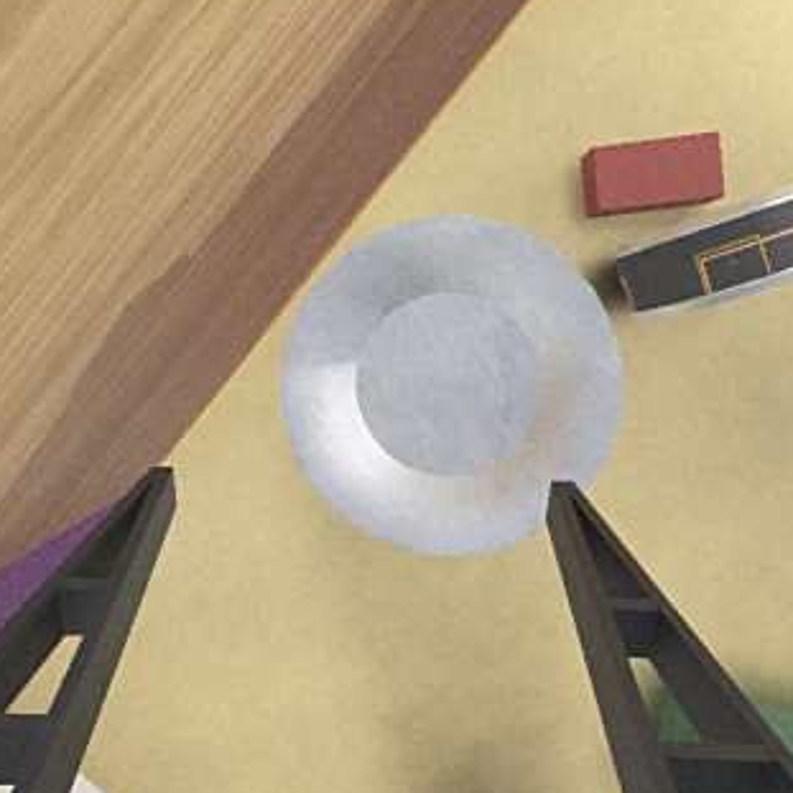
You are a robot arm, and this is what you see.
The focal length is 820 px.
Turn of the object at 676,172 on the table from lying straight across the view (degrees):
6
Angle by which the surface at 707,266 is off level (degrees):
30
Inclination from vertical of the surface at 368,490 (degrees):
62
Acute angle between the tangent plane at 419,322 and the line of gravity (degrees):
90
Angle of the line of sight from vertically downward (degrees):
5
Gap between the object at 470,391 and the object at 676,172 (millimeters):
24
